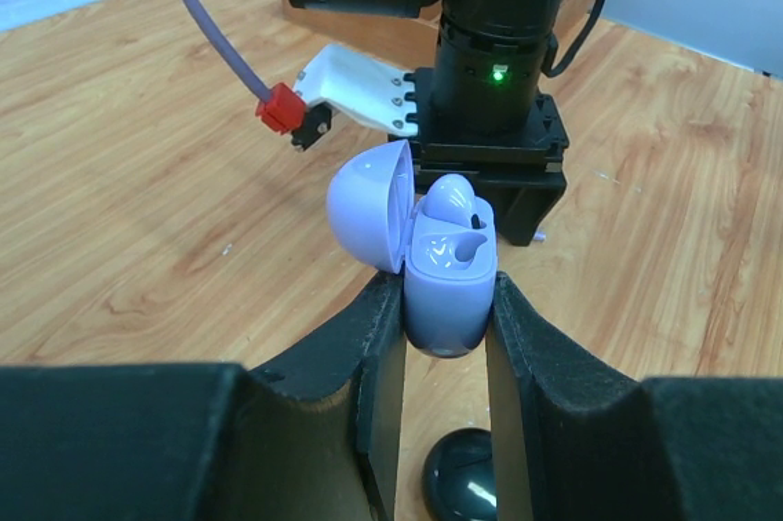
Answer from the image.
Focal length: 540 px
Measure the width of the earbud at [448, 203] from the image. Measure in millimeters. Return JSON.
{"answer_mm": 12}
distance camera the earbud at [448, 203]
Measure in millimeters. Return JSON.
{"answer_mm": 131}
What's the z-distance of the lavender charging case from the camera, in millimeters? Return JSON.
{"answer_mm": 120}
